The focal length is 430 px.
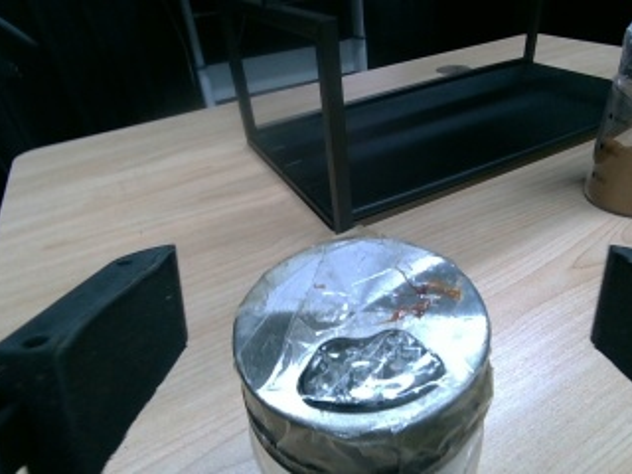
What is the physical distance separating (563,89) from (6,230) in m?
0.49

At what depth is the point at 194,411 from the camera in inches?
6.86

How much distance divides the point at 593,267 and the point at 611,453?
0.10 m

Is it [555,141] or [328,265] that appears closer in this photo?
[328,265]

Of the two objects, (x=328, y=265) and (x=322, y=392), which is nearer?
(x=322, y=392)

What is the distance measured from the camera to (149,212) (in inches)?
12.20

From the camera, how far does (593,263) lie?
0.708 ft

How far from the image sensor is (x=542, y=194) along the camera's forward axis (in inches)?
10.79

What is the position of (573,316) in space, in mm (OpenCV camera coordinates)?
(119, 37, 190)

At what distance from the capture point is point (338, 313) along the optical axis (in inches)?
3.51

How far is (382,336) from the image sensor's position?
3.25 inches

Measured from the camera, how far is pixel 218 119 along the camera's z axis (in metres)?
0.45

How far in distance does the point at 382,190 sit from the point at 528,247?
99 millimetres

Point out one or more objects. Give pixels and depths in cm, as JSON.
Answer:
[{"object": "foil-lidded jar", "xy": [360, 342], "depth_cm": 8.2}]

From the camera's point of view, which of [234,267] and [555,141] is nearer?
[234,267]

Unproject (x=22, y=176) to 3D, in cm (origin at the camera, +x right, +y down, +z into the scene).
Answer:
(-25.5, -5.3, 38.9)

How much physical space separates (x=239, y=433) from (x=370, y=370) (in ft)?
0.35

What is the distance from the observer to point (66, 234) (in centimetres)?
29.9
